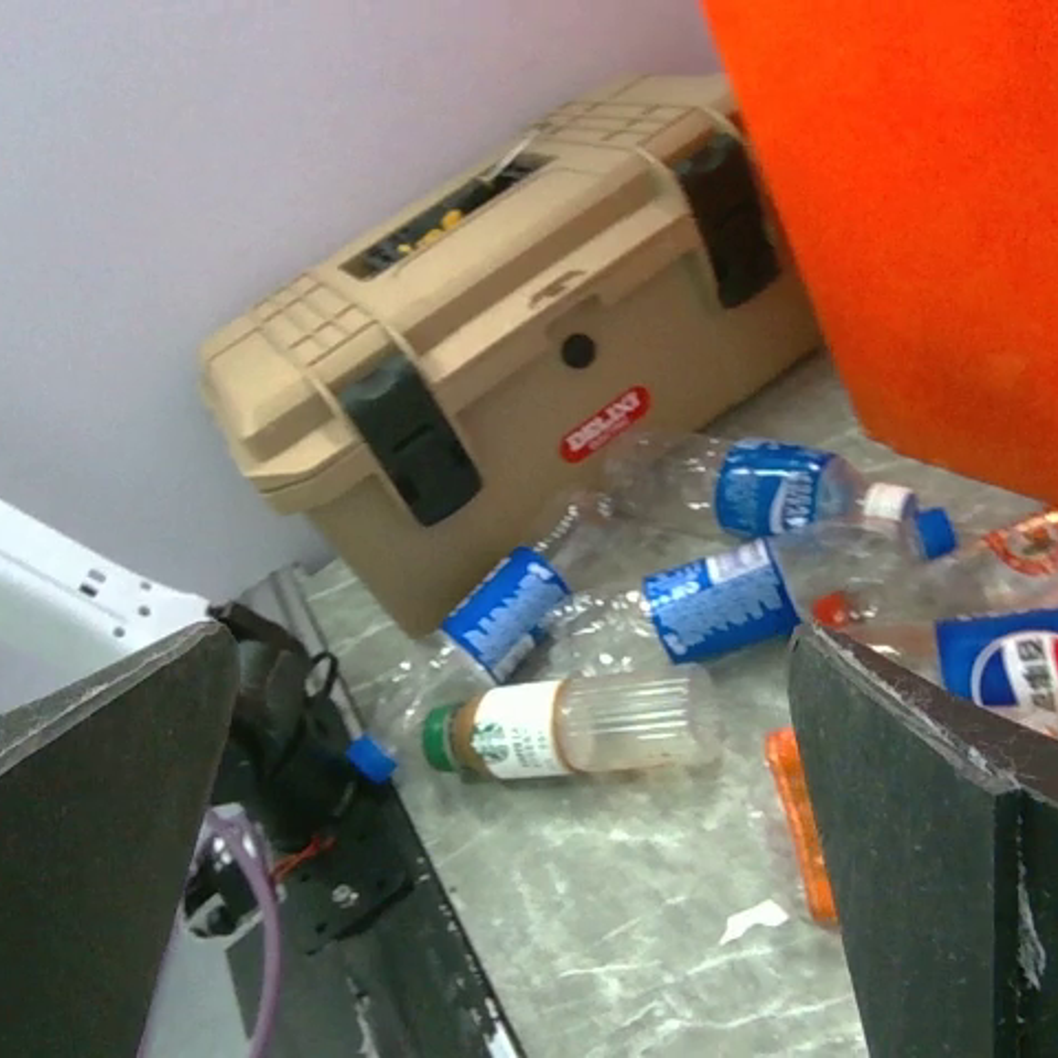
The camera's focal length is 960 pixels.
A grasp on the bottle at (x=631, y=721) requires a jaw opening of about 0.052 m.
Judging from the image, the bottle at (x=631, y=721) is about 0.175 m long.
